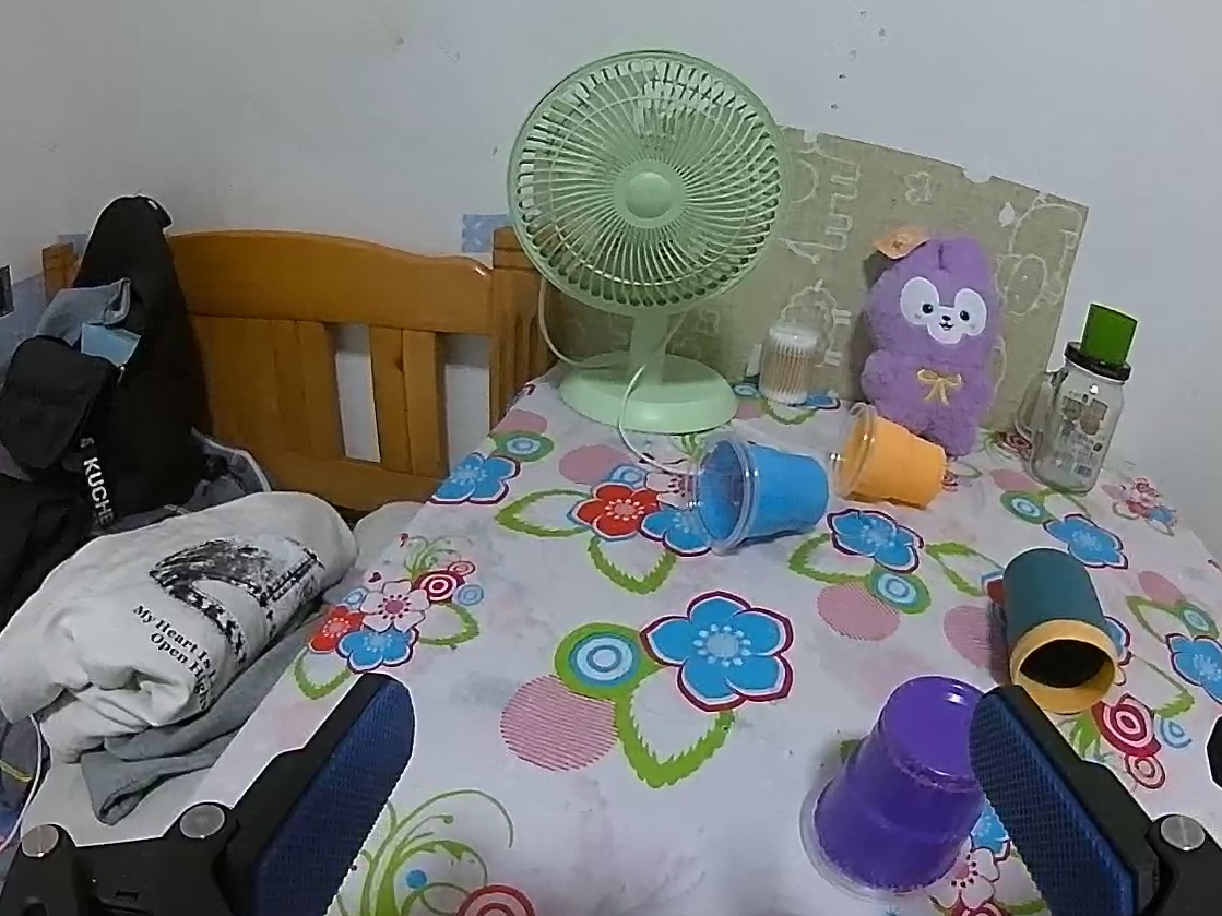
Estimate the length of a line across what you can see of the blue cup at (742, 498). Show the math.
Actual span ≈ 9.2 cm
Edge pixels: (694, 485), (820, 519)
Apparent span = √((820 - 694)² + (519 - 485)²) = 131 px
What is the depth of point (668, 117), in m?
0.446
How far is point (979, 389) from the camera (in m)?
0.622
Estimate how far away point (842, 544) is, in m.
0.475
